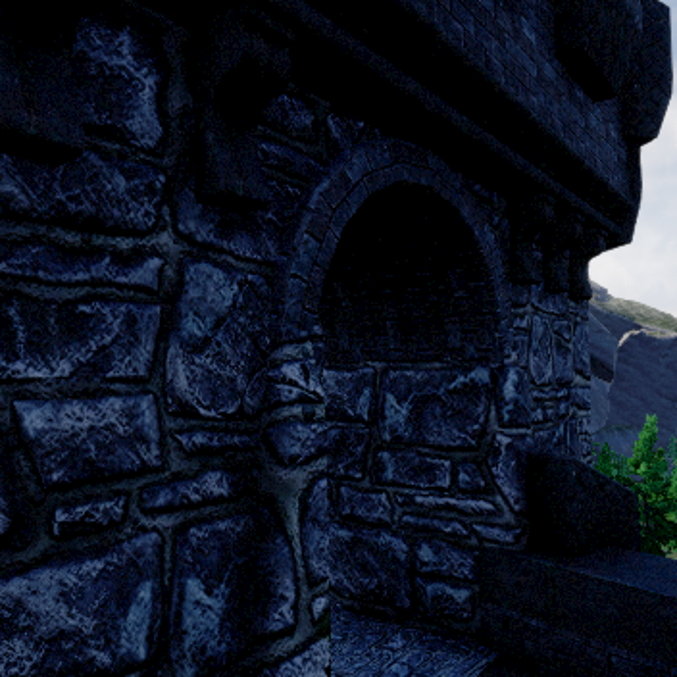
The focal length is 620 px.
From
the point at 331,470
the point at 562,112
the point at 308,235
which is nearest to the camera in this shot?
the point at 308,235

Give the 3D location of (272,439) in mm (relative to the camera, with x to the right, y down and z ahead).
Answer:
(-350, 545, 3263)

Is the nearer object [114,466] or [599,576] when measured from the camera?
[114,466]

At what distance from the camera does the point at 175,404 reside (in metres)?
2.87

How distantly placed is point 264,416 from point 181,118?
1539 millimetres

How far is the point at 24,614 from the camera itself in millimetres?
2270

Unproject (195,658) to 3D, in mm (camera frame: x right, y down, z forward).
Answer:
(-680, 1533, 2878)

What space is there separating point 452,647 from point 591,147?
18.2 ft

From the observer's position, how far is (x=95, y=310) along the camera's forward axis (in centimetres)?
257

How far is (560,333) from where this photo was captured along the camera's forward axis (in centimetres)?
744

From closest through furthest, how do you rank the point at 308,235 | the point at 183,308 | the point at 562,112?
the point at 183,308
the point at 308,235
the point at 562,112

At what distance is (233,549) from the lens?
311 cm

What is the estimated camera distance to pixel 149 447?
9.00 feet

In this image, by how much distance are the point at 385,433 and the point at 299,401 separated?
345 cm

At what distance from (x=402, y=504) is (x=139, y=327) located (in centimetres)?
440

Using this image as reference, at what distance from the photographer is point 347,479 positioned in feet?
22.6

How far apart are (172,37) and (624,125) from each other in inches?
278

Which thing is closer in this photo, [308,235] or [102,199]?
[102,199]

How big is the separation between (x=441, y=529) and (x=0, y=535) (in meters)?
4.70

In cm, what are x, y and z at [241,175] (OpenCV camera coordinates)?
(-47, -78, 303)

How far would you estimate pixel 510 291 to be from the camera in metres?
6.21

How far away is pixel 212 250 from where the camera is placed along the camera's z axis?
3.10 meters

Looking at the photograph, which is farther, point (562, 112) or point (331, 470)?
point (331, 470)
